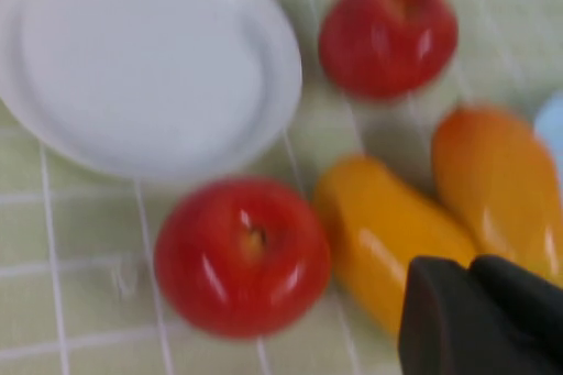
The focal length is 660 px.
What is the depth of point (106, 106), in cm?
37.6
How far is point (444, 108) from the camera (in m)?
0.44
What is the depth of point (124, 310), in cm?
32.6
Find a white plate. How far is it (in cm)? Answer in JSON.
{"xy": [134, 48], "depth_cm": 40.1}
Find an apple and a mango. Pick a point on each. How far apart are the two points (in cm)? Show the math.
Apple: at (244, 254), depth ≈ 27.9 cm
Mango: at (381, 222), depth ≈ 32.7 cm
Gap across the image ≈ 7.0 cm
Depth gap = 32.7 − 27.9 = 4.8 cm
Distance = √(gap across the image² + depth gap²) = √(7.0² + 4.8²) = 8.5 cm
